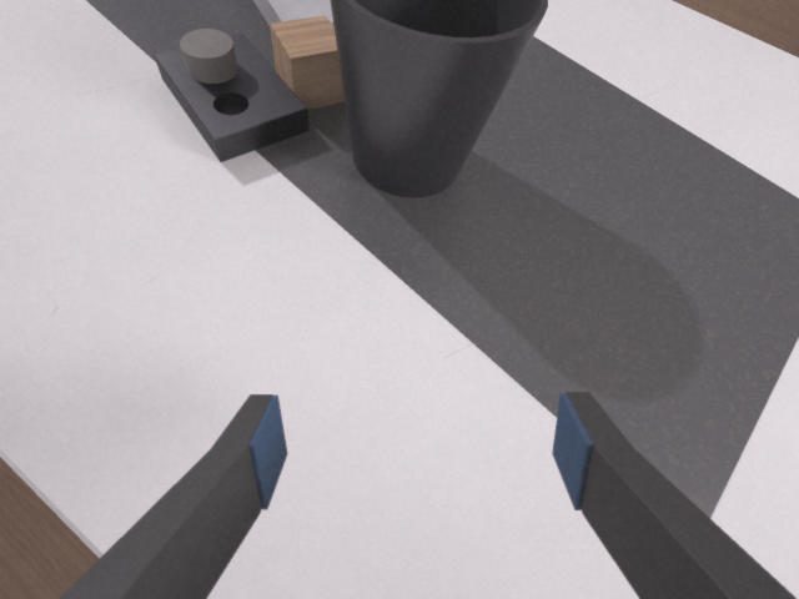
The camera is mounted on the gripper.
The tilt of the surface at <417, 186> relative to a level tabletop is 82 deg.
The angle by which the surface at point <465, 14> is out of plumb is 9 deg.
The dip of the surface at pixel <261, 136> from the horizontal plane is 90 deg.
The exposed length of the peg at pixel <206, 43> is 0.6 in.
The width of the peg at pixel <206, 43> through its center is 1.1 in.
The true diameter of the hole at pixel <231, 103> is 0.7 in.
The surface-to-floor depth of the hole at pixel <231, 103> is 0.3 in.
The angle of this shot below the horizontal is 59 deg.
